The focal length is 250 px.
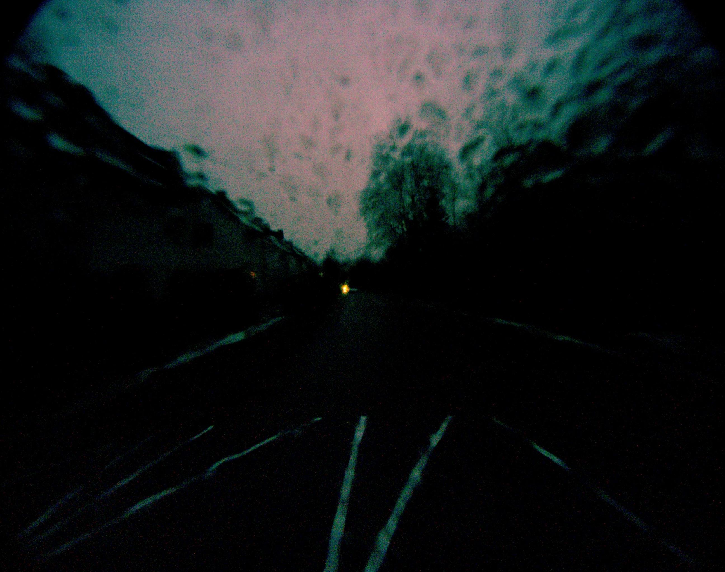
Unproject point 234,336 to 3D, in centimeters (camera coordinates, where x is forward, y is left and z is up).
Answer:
(792, 403, -147)

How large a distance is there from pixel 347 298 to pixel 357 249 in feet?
25.6

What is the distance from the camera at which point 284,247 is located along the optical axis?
77.4ft

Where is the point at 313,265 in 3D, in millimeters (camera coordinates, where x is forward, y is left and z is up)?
(36108, 7119, 3333)

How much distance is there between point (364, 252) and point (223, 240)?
2358 cm

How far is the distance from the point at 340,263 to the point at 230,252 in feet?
121

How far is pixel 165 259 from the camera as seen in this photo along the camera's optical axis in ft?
29.1

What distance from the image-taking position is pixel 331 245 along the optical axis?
51.3 meters

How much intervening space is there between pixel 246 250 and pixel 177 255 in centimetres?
343

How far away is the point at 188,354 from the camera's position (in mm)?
5675

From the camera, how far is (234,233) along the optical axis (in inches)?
590

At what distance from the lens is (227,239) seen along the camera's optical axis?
15.0 meters

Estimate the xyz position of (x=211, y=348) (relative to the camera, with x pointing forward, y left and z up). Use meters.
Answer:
(6.30, 3.77, -1.49)

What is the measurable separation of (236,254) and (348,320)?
26.8 ft

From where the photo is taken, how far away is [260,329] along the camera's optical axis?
9017 mm

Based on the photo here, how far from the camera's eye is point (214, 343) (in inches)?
276

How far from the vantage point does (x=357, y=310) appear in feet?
56.1
